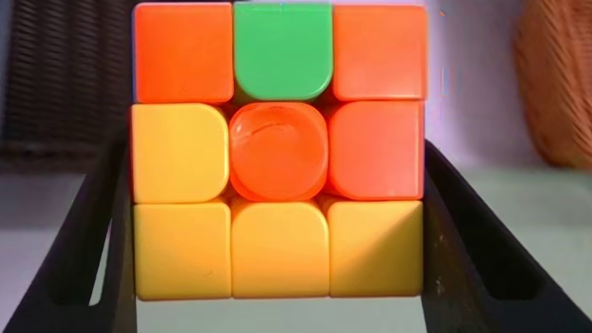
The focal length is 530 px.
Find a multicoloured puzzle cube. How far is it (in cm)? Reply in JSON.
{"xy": [282, 85], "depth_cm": 11.2}
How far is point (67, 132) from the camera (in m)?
0.37
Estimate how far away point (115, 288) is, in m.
0.09
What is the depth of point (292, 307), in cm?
34.7
